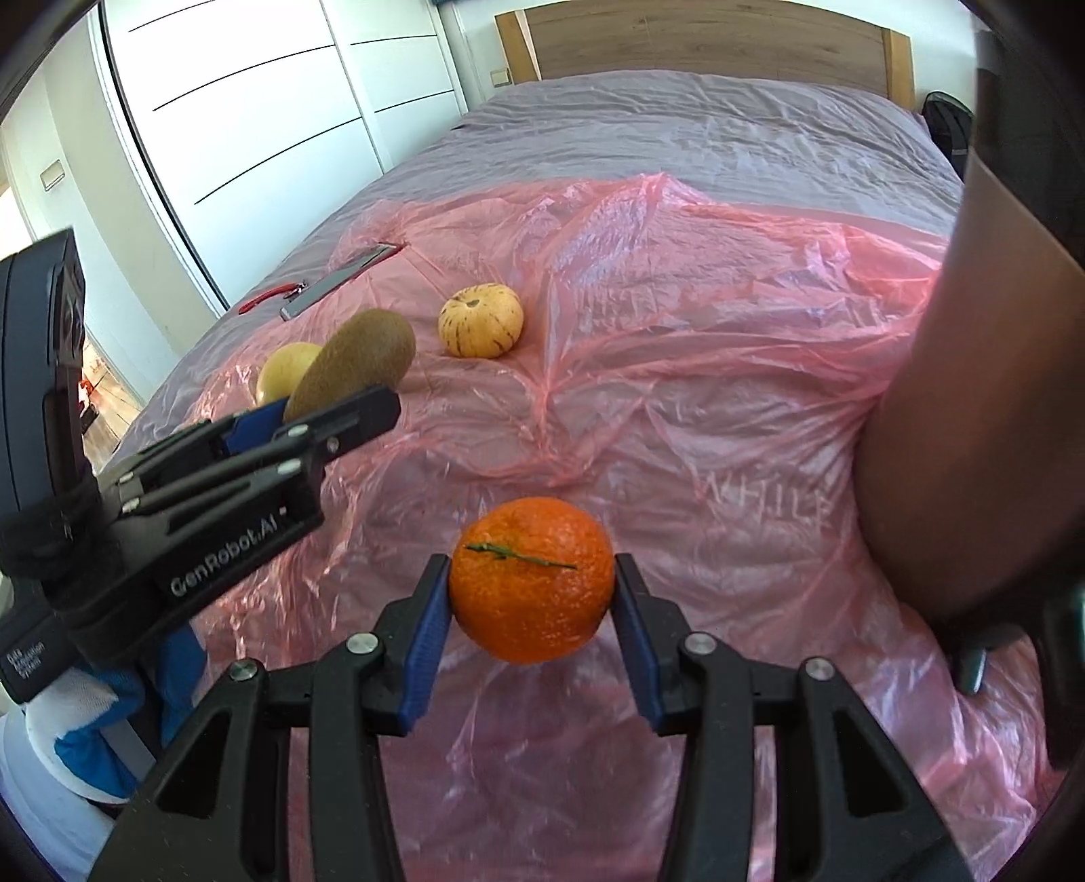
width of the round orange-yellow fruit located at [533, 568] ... 4 centimetres
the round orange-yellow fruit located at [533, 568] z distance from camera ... 10 centimetres
